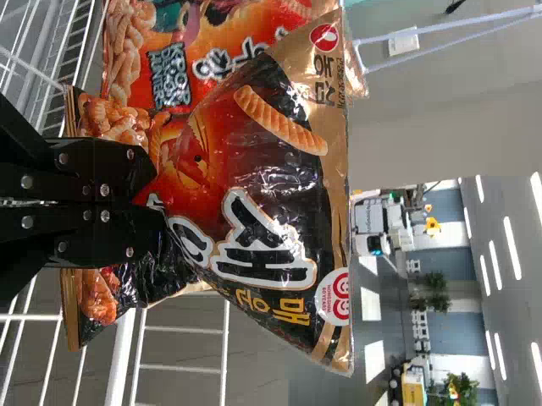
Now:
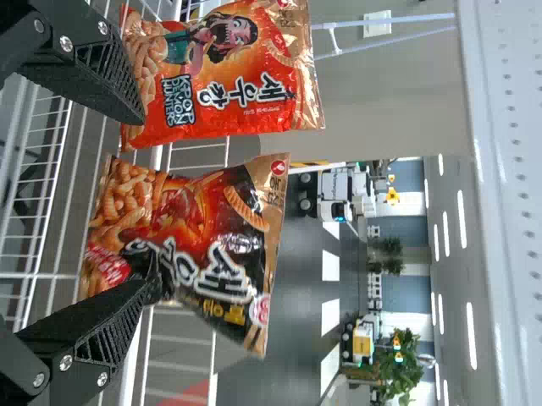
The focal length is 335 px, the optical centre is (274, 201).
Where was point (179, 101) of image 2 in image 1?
[171, 77]
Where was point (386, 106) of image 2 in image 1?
[421, 123]
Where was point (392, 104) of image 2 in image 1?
[427, 121]
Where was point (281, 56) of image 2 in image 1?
[300, 7]
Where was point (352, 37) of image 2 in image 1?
[378, 56]
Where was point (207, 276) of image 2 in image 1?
moved
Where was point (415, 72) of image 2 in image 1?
[450, 84]
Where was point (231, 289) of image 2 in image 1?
moved
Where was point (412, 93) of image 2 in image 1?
[448, 107]
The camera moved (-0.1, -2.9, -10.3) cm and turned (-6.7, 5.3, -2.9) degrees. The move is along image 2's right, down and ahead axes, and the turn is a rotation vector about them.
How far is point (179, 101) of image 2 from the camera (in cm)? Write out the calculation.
Match in image 1: (171, 77)
Lens distortion: small
With the camera's turn undone = (171, 77) rotated by (6.7, -5.3, 2.9) degrees = (137, 19)
Parallax in y = 19 - 101 = -82 px
Pixels from centre = 19 - 201 = -182 px
Depth = (focal length · move down - pixels from centre · move ahead) / parallax = (335 · (-2.9) - (-182) · (-10.3)) / (-82) = (-971.5 - 1874.6) / (-82) = -2846.1 / (-82) = 34.7 cm
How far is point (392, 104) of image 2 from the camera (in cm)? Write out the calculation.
Match in image 1: (427, 121)
Lens distortion: small
With the camera's turn undone = (427, 121) rotated by (6.7, -5.3, 2.9) degrees = (400, 89)
Parallax in y = 89 - 104 = -15 px
Pixels from centre = 89 - 201 = -112 px
Depth = (focal length · move down - pixels from centre · move ahead) / parallax = (335 · (-2.9) - (-112) · (-10.3)) / (-15) = (-971.5 - 1153.6) / (-15) = -2125.1 / (-15) = 141.7 cm
